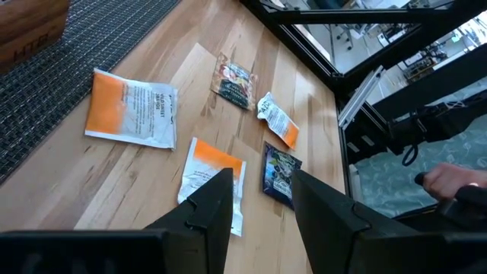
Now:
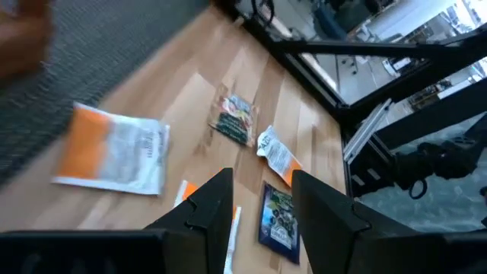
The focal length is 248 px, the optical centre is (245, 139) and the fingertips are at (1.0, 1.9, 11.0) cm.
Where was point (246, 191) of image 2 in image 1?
[249, 149]
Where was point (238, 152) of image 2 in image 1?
[240, 115]
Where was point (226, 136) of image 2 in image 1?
[228, 101]
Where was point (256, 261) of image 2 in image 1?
[261, 207]
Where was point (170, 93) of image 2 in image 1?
[175, 61]
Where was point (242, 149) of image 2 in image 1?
[244, 113]
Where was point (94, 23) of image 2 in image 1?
out of view
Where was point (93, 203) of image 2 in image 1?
[119, 154]
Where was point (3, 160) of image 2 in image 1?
[41, 116]
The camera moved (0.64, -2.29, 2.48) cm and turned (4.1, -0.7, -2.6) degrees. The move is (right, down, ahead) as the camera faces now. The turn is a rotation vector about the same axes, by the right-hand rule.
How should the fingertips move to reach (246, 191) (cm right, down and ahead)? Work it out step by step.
Same point in image 1: (249, 149)
Lens distortion: small
Corrected for the turn = (249, 149) rotated by (-4.1, 0.7, 2.6) degrees = (251, 167)
Shift in y = 167 - 191 = -24 px
Pixels from centre = 167 - 139 = 28 px
Depth = (focal length * move down - pixels from centre * move ahead) / shift = (248 * (-2.29) - 28 * 2.48) / (-24) = (-567.92 - 69.44) / (-24) = -637.36 / (-24) = 26.6 cm
Right of the camera = (x - centre x) * depth / focal length = (246 - 245) * 26.6 / 248 = 0.1 cm
Down from the camera = (y - centre y) * depth / focal length = (191 - 139) * 26.6 / 248 = 5.6 cm
Offset = (right, down, depth) - fingertips = (0.1, 5.6, 26.6) - (1.0, 1.9, 11.0) = (-0.9, 3.7, 15.6) cm
Is that point where the fingertips would close? no
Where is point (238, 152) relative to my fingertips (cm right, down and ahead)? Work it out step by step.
Same point in image 1: (240, 115)
Lens distortion: small
Corrected for the turn = (240, 115) rotated by (-4.1, 0.7, 2.6) degrees = (244, 133)
Shift in y = 133 - 152 = -19 px
Pixels from centre = 133 - 139 = -6 px
Depth = (focal length * move down - pixels from centre * move ahead) / shift = (248 * (-2.29) - (-6) * 2.48) / (-19) = (-567.92 - (-14.88)) / (-19) = -553.04 / (-19) = 29.1 cm
Right of the camera = (x - centre x) * depth / focal length = (238 - 245) * 29.1 / 248 = -0.8 cm
Down from the camera = (y - centre y) * depth / focal length = (152 - 139) * 29.1 / 248 = 1.5 cm
Offset = (right, down, depth) - fingertips = (-0.8, 1.5, 29.1) - (1.0, 1.9, 11.0) = (-1.8, -0.4, 18.1) cm
Is that point where the fingertips would close? no
